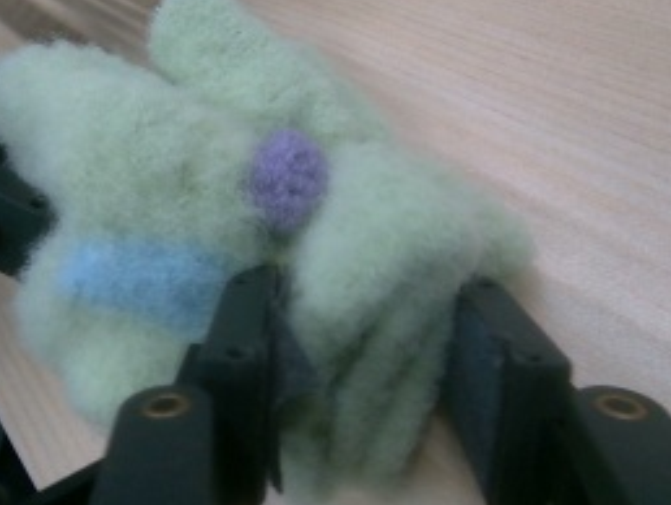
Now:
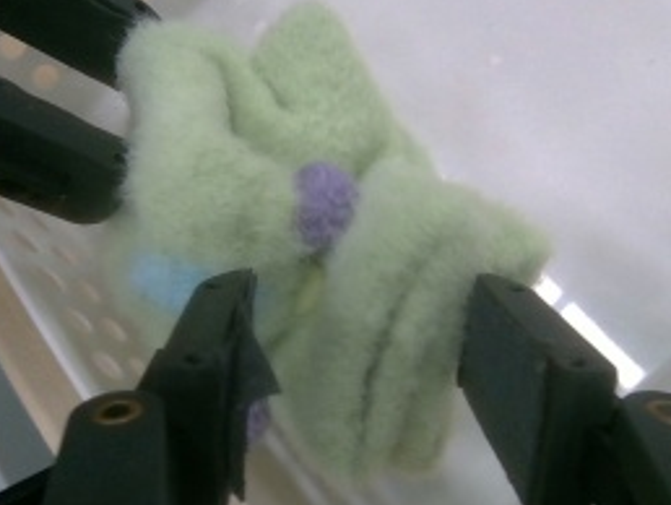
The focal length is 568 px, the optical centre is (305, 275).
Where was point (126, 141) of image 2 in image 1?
moved
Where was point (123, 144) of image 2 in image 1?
moved
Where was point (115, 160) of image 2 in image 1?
moved
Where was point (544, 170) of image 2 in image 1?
out of view
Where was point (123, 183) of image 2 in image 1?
moved
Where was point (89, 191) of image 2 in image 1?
moved
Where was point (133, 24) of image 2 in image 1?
moved
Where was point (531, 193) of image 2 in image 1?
out of view
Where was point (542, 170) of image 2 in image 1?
out of view
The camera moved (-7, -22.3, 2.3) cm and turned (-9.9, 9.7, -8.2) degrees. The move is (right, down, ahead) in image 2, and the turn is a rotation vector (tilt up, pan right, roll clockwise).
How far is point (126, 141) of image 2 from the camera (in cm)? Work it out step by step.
In image 1: it moved, so can't triangulate
Estimated depth ≈ 10.2 cm
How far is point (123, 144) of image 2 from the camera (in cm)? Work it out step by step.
In image 1: it moved, so can't triangulate
Estimated depth ≈ 10.2 cm
